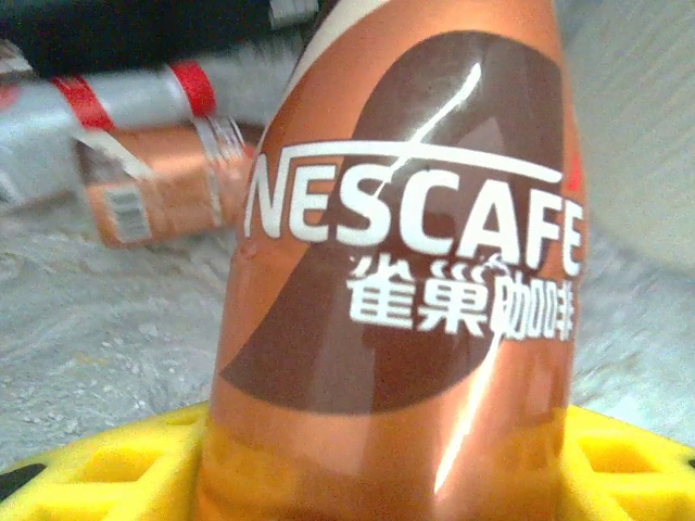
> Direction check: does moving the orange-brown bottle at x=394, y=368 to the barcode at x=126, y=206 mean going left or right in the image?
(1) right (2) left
(2) left
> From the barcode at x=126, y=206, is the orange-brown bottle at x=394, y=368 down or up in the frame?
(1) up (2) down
(2) down
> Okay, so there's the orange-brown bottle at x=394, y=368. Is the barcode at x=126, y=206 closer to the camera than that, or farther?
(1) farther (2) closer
(1) farther
